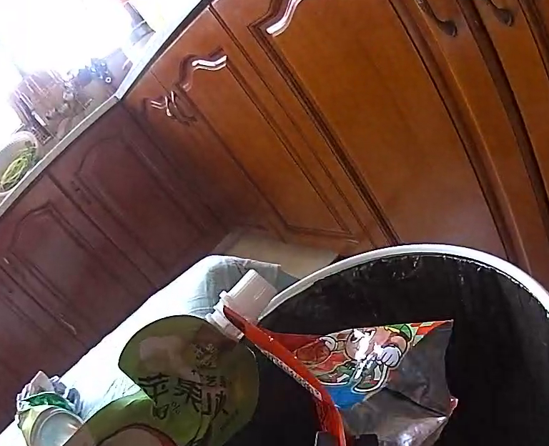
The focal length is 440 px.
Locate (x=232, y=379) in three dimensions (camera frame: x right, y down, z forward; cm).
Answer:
(-1.7, 6.1, 16.5)

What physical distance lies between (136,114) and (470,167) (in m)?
1.227

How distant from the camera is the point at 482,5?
0.385 m

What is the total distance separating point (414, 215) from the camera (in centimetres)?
76.2

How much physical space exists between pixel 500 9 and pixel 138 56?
1502 mm

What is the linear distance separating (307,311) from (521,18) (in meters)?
0.363

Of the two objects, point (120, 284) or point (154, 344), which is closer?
point (154, 344)

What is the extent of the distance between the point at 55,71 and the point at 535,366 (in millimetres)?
2067

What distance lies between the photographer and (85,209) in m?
1.487

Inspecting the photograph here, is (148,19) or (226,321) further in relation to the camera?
(148,19)

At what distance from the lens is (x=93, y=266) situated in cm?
151.3

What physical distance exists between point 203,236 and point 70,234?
0.515 meters

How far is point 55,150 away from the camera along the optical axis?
1.419 m

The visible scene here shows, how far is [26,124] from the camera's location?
1.696m

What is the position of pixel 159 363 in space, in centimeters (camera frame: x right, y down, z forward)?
(-4.3, 4.9, 15.1)

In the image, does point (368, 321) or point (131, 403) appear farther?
point (368, 321)

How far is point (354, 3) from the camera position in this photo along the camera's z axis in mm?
513

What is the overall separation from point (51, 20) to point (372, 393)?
245.5cm

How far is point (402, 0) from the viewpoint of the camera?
459mm

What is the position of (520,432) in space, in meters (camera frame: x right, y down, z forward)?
(0.137, 0.113, 0.198)

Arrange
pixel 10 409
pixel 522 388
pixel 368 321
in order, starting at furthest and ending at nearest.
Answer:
pixel 10 409
pixel 368 321
pixel 522 388

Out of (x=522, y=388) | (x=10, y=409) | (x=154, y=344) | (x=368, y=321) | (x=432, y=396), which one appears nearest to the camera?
(x=432, y=396)

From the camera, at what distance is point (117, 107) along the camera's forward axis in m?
1.507
